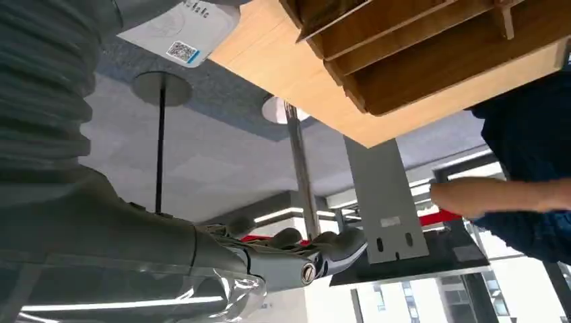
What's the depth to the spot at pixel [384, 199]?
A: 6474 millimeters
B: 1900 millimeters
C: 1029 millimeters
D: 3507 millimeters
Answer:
C
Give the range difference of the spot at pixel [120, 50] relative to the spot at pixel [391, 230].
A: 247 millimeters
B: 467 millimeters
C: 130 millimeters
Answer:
A
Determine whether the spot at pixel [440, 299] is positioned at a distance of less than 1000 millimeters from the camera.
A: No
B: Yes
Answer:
A
